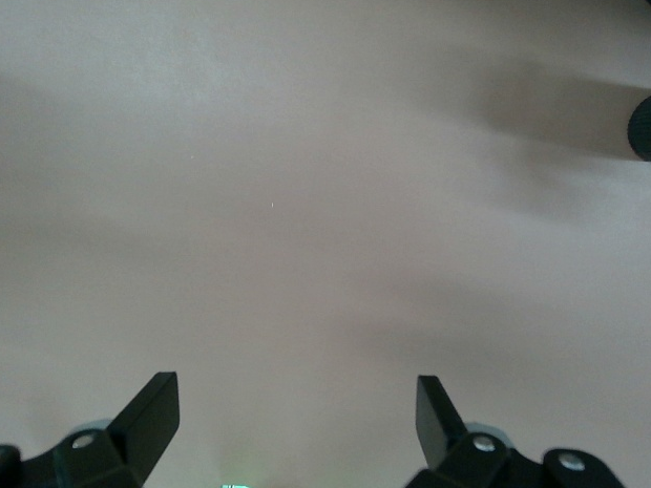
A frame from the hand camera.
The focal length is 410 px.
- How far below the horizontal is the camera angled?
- 78°.
